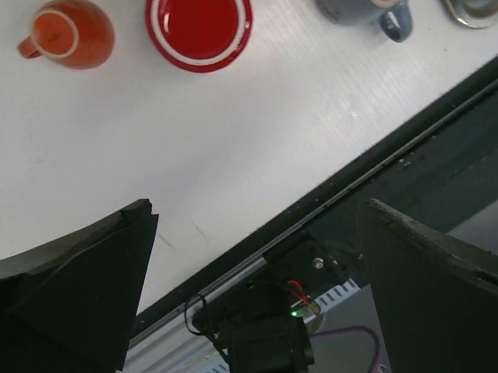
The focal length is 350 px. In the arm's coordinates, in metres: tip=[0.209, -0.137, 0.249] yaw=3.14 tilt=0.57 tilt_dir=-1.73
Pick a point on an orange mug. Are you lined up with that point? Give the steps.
Orange mug: at (71, 28)
Going straight down, the gripper lands at: (236, 111)
Gap right in the picture ~ -0.134 m
Gap up in the picture ~ 0.080 m
Picture right, in the arm's axes = (cos(yaw), sin(yaw)) = (cos(3.14), sin(3.14)) = (-1.000, 0.002)
Picture up, in the arm's axes = (-sin(yaw), cos(yaw)) = (-0.002, -1.000)
Move = gap right * picture right + gap up * picture up = -0.134 * (-1.000, 0.002) + 0.080 * (-0.002, -1.000) = (0.134, -0.080) m
Goal = tip + move = (0.209, -0.137) + (0.134, -0.080) = (0.343, -0.217) m
Length of the move = sqrt(0.134**2 + (-0.080)**2) = 0.156 m
Lined up (within 0.02 m)? 0.156 >= 0.02, so no
